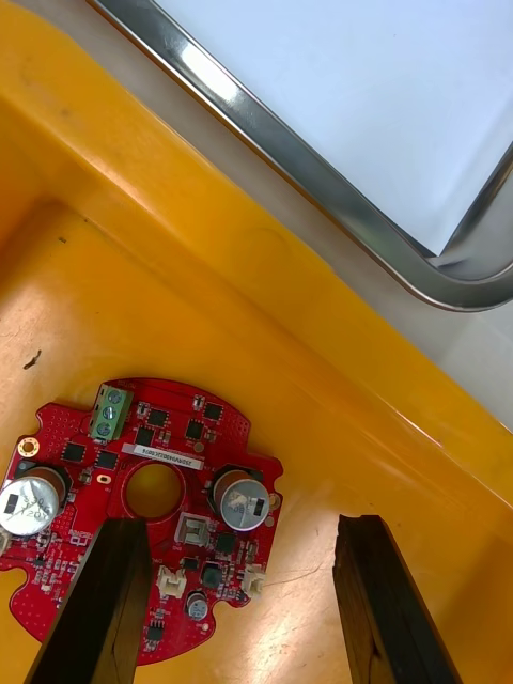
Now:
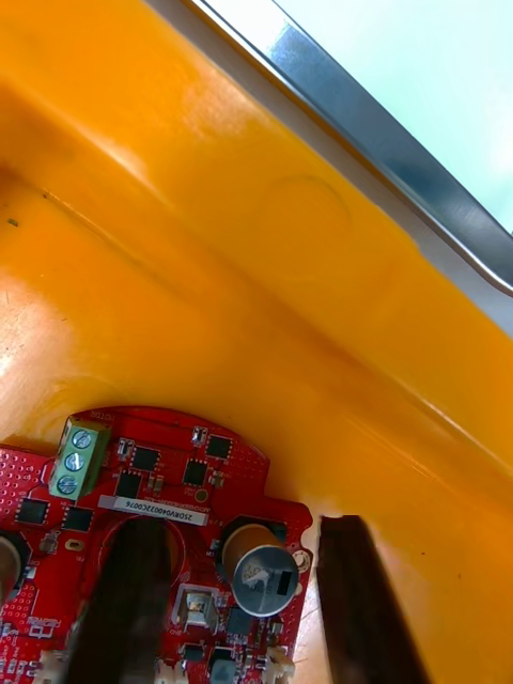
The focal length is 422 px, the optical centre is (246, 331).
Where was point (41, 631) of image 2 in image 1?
[78, 540]
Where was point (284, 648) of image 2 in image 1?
[259, 565]
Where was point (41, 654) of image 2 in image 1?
[78, 557]
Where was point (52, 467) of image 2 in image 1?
[90, 419]
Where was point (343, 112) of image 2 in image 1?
[303, 168]
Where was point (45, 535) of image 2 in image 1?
[82, 471]
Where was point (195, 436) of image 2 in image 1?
[195, 402]
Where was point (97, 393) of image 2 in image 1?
[121, 368]
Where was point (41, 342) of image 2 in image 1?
[81, 329]
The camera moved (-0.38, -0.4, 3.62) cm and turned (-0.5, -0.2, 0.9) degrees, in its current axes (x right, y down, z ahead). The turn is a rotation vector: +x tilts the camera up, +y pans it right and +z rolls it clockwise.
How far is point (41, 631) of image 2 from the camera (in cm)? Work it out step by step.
In image 1: (78, 540)
Lens distortion: small
With the camera's turn undone = (78, 540) rotated by (0.5, 0.2, -0.9) degrees = (84, 538)
Disparity in y = 538 - 631 = -93 px
Pixels from centre = 538 - 331 = 207 px
Depth = (focal length * move down - pixels from centre * move ahead) / disparity = (422 * (-0.4) - 207 * 3.62) / (-93) = (-168.8 - 749.34) / (-93) = -918.14 / (-93) = 9.9 cm
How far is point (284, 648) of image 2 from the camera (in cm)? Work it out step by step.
In image 1: (259, 565)
Lens distortion: small
With the camera's turn undone = (259, 565) rotated by (0.5, 0.2, -0.9) degrees = (264, 560)
Disparity in y = 560 - 648 = -88 px
Pixels from centre = 560 - 331 = 229 px
Depth = (focal length * move down - pixels from centre * move ahead) / disparity = (422 * (-0.4) - 229 * 3.62) / (-88) = (-168.8 - 828.98) / (-88) = -997.78 / (-88) = 11.3 cm
